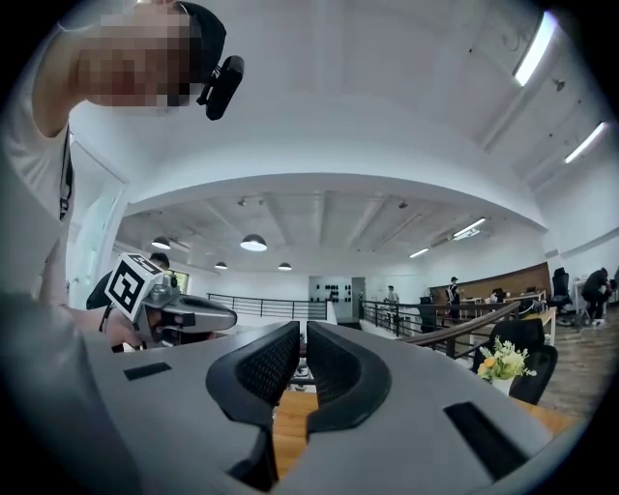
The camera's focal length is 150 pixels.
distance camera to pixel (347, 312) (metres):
6.7
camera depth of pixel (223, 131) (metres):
1.3
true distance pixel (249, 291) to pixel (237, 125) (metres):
6.5
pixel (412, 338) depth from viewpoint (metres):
0.7
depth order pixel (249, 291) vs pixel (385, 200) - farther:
pixel (249, 291)
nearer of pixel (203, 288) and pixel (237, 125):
pixel (237, 125)
